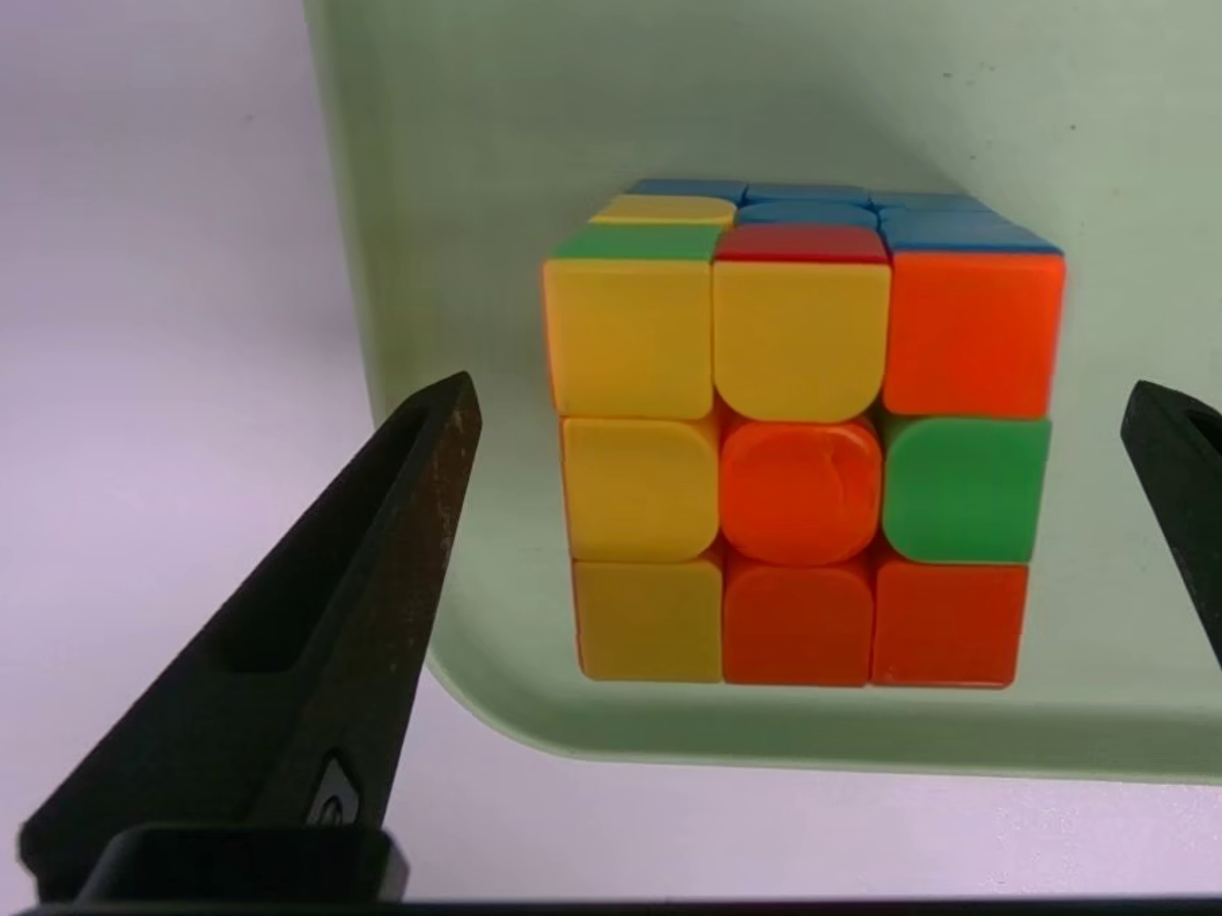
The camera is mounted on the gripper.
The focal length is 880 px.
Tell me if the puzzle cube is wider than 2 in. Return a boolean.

false

